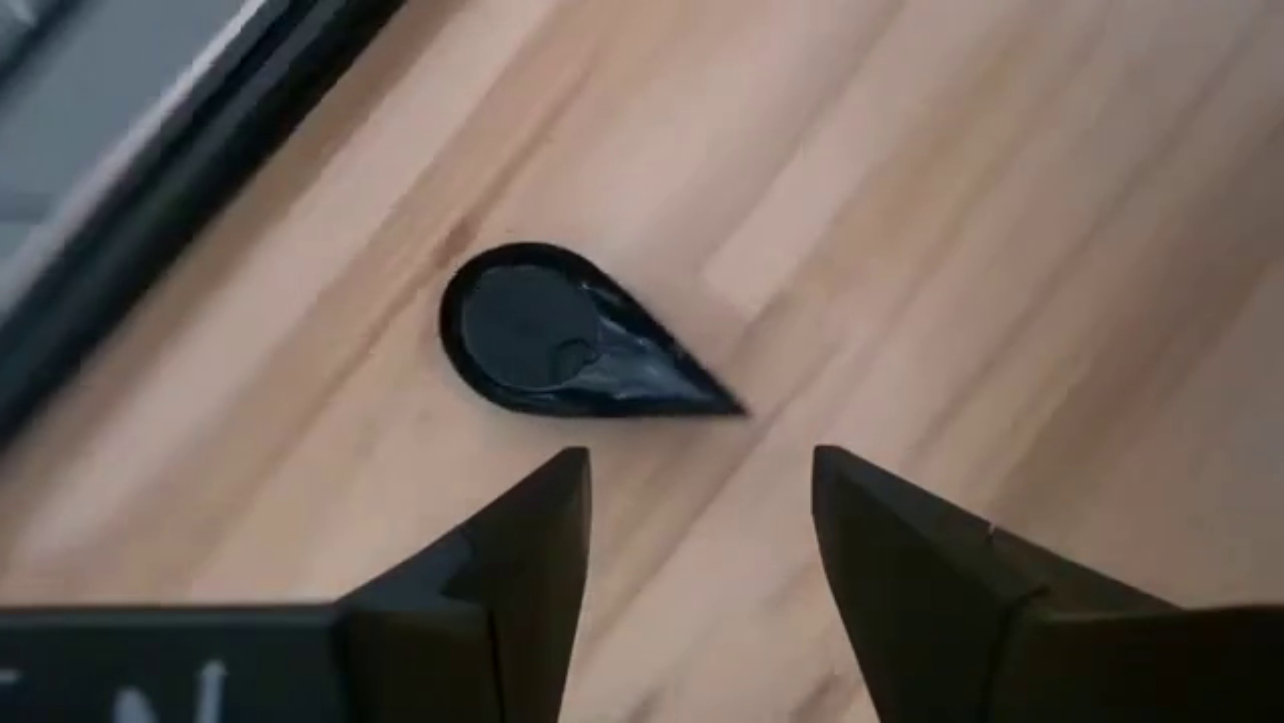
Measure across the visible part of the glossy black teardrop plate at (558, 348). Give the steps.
True span ≈ 4.5 cm
Opposite edges: (592, 266), (592, 416)
Span in the image = 416 - 266 = 150 px
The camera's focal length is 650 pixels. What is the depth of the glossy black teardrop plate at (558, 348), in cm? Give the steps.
Depth = focal length × true span / span in the image = 650 × 4.5 / 150 = 19.5 cm
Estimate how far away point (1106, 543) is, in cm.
19.8
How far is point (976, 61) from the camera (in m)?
0.209
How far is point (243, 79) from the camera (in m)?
0.192
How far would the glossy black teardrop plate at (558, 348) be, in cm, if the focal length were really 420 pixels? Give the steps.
Depth = focal length × true span / span in the image = 420 × 4.5 / 150 = 12.6 cm
